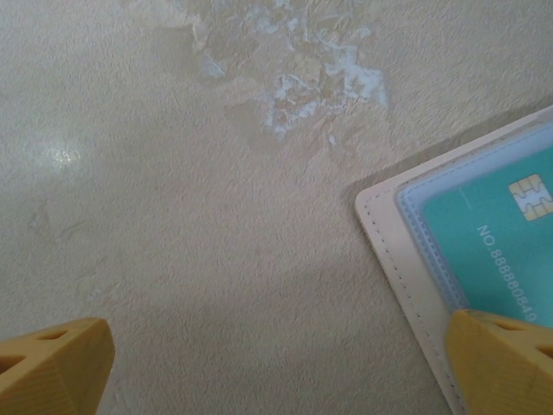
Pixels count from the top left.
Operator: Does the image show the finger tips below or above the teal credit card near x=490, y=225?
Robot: Below.
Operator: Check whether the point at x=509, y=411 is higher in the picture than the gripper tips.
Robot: No.
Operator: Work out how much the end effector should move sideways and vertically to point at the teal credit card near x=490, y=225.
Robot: Right: 6.0cm, up: 2.6cm.
